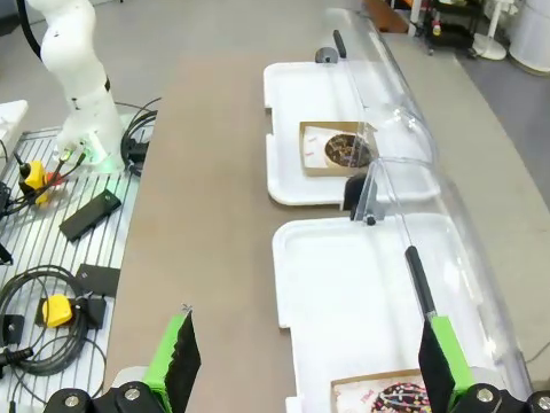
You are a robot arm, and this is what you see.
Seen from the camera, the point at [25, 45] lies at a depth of 127.3 inches.
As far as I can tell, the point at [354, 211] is 25.2 inches from the camera.
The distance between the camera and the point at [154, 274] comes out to 24.8 inches.
